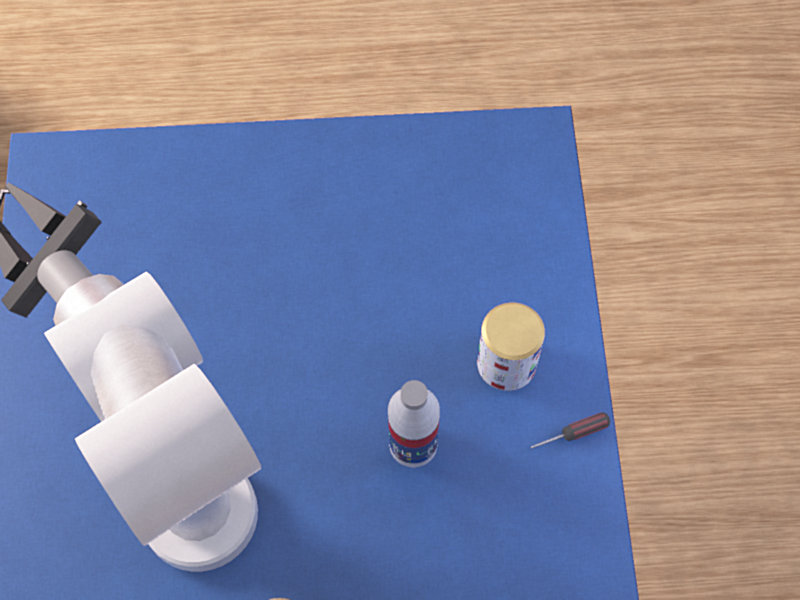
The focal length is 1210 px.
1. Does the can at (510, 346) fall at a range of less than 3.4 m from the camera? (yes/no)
yes
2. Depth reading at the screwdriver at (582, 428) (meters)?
Maybe 1.47 m.
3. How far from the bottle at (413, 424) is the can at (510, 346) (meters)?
approx 0.16 m
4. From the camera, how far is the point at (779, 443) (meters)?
Around 2.41 m.
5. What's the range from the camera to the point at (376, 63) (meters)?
2.81 m from the camera.
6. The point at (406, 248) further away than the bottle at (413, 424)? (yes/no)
yes
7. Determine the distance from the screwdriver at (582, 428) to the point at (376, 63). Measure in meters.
They're about 1.53 m apart.
